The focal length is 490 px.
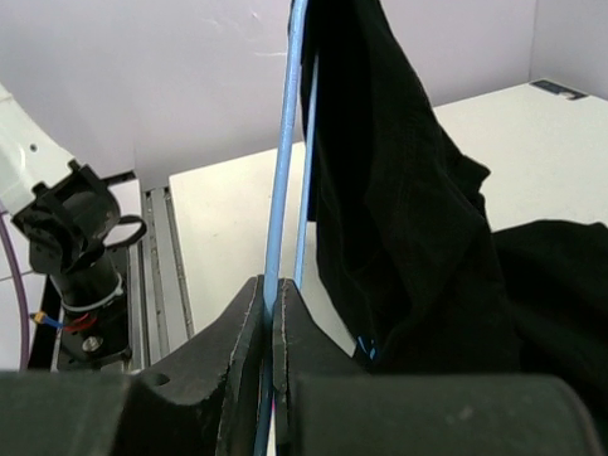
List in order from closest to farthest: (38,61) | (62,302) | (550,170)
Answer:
1. (62,302)
2. (550,170)
3. (38,61)

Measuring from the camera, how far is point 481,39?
0.872 meters

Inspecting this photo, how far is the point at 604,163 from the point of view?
639 millimetres

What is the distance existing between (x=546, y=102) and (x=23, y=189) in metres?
0.777

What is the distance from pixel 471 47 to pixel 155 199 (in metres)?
0.602

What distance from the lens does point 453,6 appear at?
2.715 feet

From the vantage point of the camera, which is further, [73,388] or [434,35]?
[434,35]

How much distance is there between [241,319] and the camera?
0.360 feet

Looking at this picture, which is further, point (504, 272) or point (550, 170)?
point (550, 170)

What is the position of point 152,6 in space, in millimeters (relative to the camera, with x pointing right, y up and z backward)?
(-214, 314, -695)

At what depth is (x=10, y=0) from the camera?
0.640 m

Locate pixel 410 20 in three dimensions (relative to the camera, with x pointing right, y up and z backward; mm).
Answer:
(176, 341, -818)

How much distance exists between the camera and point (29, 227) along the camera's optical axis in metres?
0.452

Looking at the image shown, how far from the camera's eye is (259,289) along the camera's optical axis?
0.434ft

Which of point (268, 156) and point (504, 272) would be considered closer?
point (504, 272)

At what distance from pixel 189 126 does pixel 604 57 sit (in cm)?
66.7

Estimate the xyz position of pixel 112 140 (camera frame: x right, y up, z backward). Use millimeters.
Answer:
(-301, 138, -770)

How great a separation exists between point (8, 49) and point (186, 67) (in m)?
0.244

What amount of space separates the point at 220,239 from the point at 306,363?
53.8 centimetres

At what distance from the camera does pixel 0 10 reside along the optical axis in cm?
64.2

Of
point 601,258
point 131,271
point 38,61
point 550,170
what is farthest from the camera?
point 38,61

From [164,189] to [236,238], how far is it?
0.758 ft

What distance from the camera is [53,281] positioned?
490 millimetres
